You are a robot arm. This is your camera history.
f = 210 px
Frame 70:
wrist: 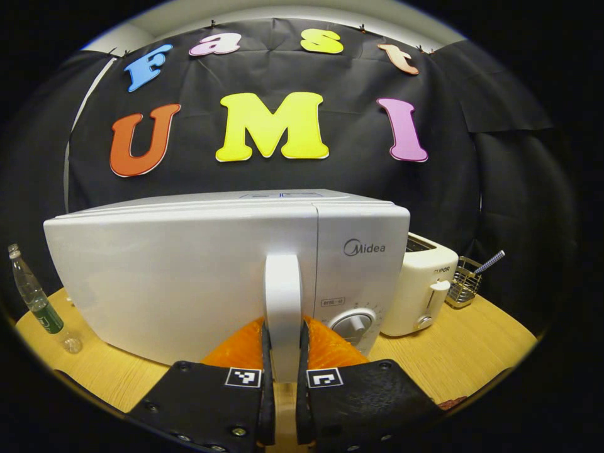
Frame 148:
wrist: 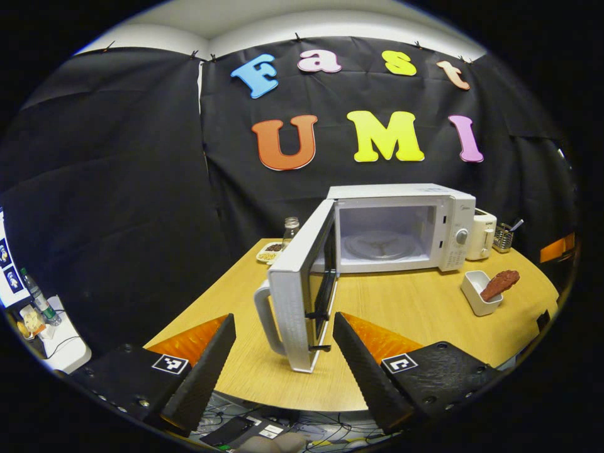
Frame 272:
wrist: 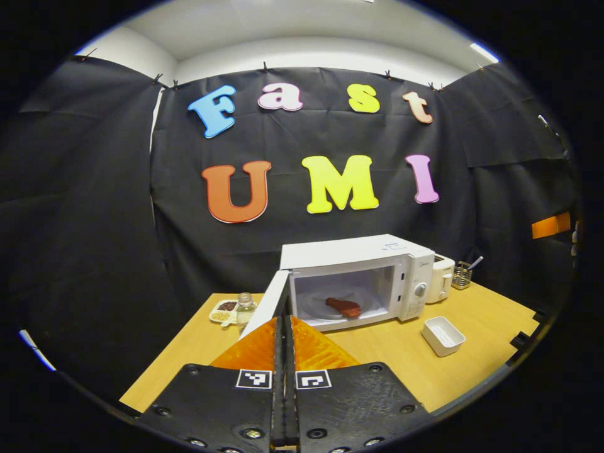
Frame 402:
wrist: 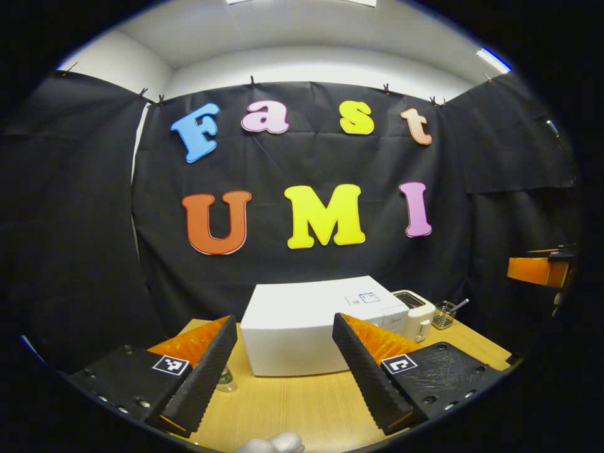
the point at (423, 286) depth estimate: 0.871 meters
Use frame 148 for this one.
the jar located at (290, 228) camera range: 0.416 meters
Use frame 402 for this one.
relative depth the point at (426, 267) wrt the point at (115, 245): 0.333 meters
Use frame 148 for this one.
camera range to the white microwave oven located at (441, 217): 0.433 meters
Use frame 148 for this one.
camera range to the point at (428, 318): 0.319 meters
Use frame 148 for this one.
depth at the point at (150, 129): 0.548 meters
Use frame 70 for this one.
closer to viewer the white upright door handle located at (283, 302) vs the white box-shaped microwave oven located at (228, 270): the white upright door handle
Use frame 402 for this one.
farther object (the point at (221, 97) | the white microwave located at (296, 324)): the point at (221, 97)
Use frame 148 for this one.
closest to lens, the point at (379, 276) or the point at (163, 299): the point at (379, 276)
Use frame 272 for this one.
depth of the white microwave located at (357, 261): 0.436 meters
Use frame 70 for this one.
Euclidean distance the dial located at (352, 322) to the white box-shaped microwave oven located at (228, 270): 0.108 meters
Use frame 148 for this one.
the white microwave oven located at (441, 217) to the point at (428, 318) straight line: 0.287 meters
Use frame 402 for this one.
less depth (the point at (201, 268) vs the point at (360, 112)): the point at (201, 268)
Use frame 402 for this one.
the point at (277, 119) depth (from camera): 0.820 meters
